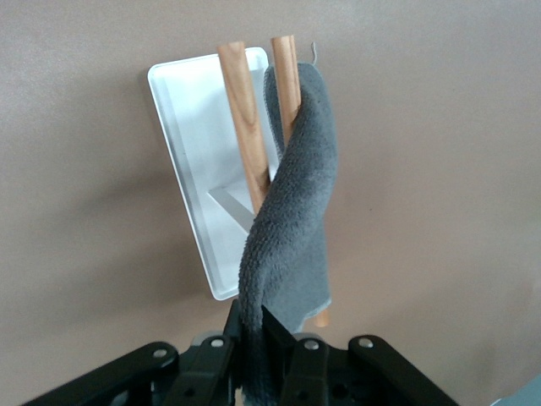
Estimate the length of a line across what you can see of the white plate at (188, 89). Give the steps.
Real span ≈ 23.8 cm
Edges: (181, 60), (236, 293)
Span in the image = sqrt((236 - 181)^2 + (293 - 60)^2) = 239 px
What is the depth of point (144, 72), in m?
0.26
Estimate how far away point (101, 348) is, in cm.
32.3
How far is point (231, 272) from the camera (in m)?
0.35
